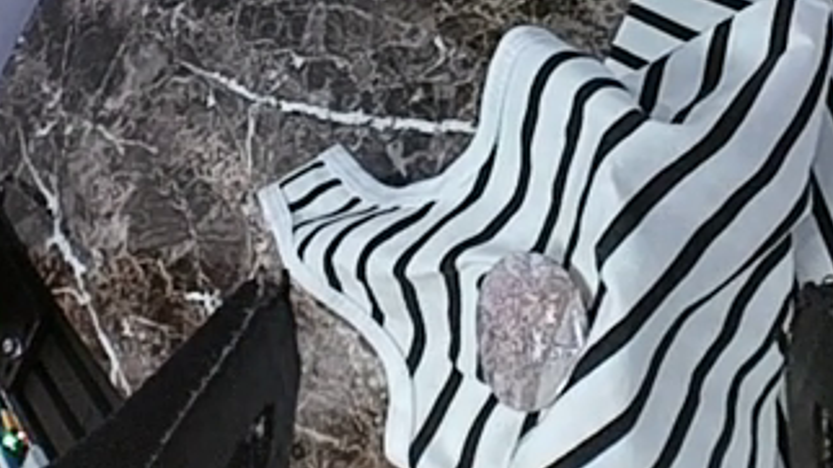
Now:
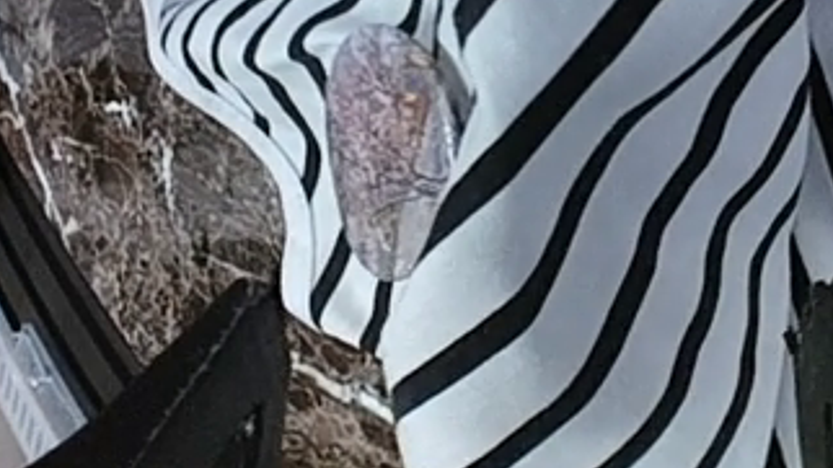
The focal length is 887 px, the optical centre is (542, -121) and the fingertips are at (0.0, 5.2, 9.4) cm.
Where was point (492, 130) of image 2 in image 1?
[619, 314]
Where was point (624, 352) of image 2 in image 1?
[680, 455]
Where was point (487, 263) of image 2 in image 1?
[609, 393]
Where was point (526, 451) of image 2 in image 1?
out of view
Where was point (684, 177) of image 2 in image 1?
[716, 349]
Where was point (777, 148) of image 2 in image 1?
[769, 333]
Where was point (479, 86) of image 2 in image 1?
[609, 289]
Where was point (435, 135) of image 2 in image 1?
[571, 320]
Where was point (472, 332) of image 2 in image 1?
[596, 434]
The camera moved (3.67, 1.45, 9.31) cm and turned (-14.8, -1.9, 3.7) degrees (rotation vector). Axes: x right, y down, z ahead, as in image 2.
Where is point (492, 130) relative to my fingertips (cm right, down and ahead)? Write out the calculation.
Same point in image 1: (619, 314)
Lens distortion: too large to triangulate
Depth by eye ≈ 12.0 cm
Right of the camera = (x - centre x) · depth / focal length = (492 - 542) · 12.0 / 887 = -0.7 cm
Down from the camera = (y - centre y) · depth / focal length = (130 - (-121)) · 12.0 / 887 = 3.4 cm
Offset = (right, down, depth) - fingertips = (-0.7, 3.4, 12.0) - (0.0, 5.2, 9.4) = (-0.7, -1.8, 2.6) cm
Between the fingers? no
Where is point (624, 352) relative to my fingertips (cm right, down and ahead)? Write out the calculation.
Same point in image 1: (680, 455)
Lens distortion: too large to triangulate
Depth by eye ≈ 13.2 cm
Right of the camera ≈ 1.4 cm
Down from the camera ≈ 7.8 cm
Offset = (right, down, depth) - fingertips = (1.4, 7.8, 13.2) - (0.0, 5.2, 9.4) = (1.4, 2.6, 3.8) cm
Between the fingers? no
